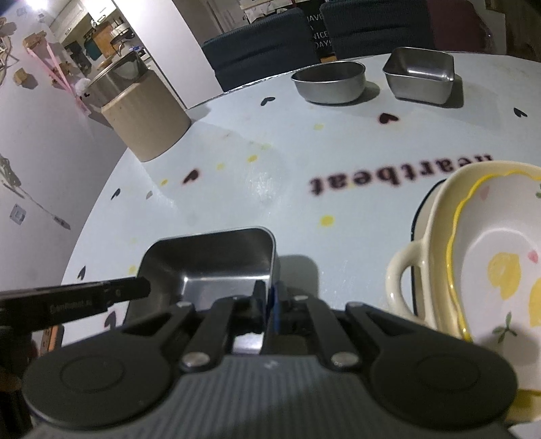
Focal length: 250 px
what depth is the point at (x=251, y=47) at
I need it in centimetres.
approx. 68.4 centimetres
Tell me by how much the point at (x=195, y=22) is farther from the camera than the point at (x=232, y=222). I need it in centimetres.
approx. 116.3 centimetres
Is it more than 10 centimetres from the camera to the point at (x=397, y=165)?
yes
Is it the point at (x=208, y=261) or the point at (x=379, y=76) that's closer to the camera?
the point at (x=208, y=261)
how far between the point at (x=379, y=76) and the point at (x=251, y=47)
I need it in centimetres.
approx. 55.3 centimetres
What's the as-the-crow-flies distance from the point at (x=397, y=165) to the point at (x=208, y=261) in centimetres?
approx. 21.0 centimetres
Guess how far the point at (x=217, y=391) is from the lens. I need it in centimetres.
approx. 4.5 centimetres
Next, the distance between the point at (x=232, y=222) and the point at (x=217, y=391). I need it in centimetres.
approx. 23.7 centimetres
